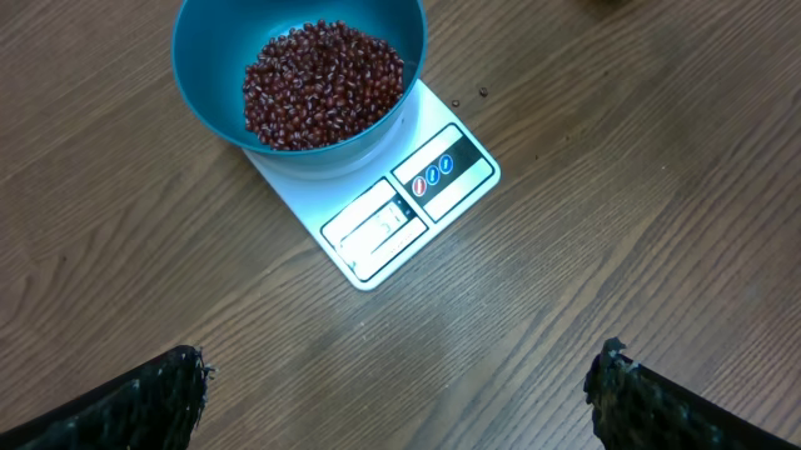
Checking alignment with the deep bright blue bowl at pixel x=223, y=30: does the arm go left or right?
It's left for the deep bright blue bowl.
How far ahead of the fingertips is the deep bright blue bowl, measured along the gripper's pointing direction?
26.5 cm from the fingertips.
does the gripper need to shift right to line up with the white scale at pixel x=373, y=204
(yes/no)
no
The white scale is how far from the camera?
The white scale sits about 32.6 cm away.
need the TCP aimed at the deep bright blue bowl, camera frame up or down?
Up.
